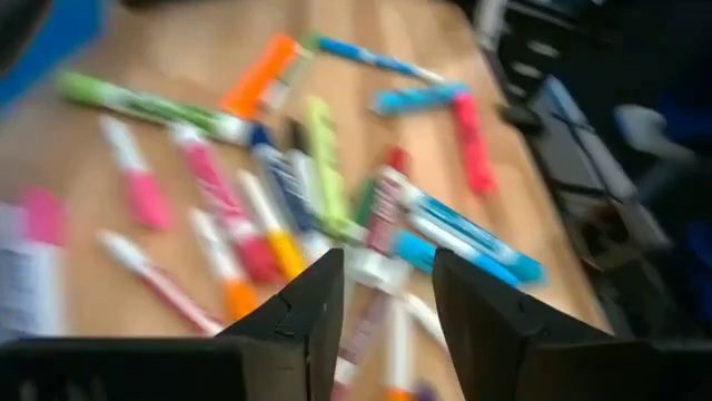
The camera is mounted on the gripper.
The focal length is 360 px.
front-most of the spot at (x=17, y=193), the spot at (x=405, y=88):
spot at (x=17, y=193)
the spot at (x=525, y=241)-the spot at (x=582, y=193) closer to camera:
spot at (x=525, y=241)
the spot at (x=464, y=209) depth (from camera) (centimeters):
30
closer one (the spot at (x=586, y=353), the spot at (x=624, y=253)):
spot at (x=586, y=353)
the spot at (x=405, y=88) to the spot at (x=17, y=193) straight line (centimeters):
31
